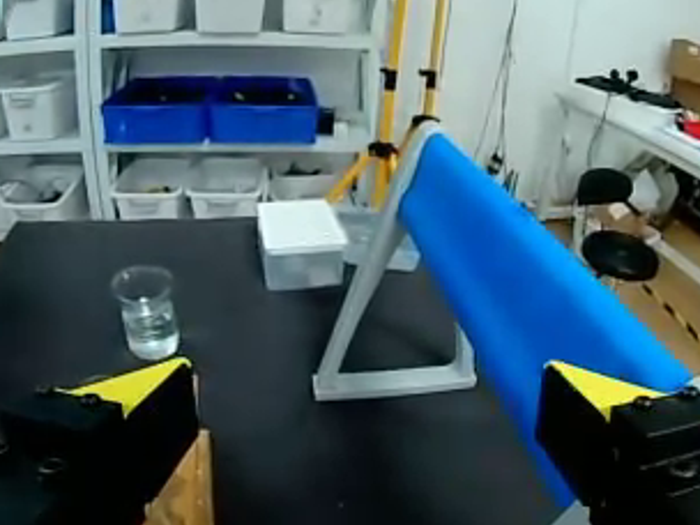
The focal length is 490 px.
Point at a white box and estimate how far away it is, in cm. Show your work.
Pixel: (302, 240)
Edge pixels: (260, 249), (347, 240)
Apparent span = √((347 − 260)² + (249 − 240)²) = 87 px
Physical span ≈ 10.9 cm
Distance from the camera = focal length × physical span ÷ apparent span = 490 × 10.9 ÷ 87 = 61.4 cm
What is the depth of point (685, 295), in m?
2.027
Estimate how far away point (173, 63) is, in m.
2.169
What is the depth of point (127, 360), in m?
0.450
